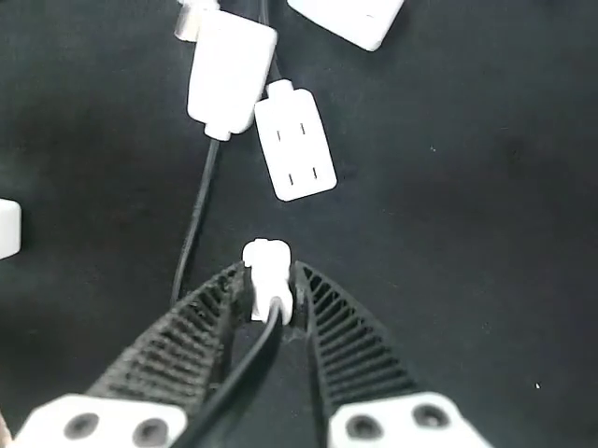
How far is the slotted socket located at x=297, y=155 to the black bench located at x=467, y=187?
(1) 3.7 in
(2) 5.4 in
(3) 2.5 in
1
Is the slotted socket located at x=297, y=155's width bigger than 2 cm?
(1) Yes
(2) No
1
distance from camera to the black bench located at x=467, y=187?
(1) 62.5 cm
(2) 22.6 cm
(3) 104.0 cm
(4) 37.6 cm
2
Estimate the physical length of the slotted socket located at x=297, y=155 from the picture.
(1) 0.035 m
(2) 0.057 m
2
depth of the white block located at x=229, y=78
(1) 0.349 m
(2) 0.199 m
2
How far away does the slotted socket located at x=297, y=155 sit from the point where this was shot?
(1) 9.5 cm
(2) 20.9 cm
2
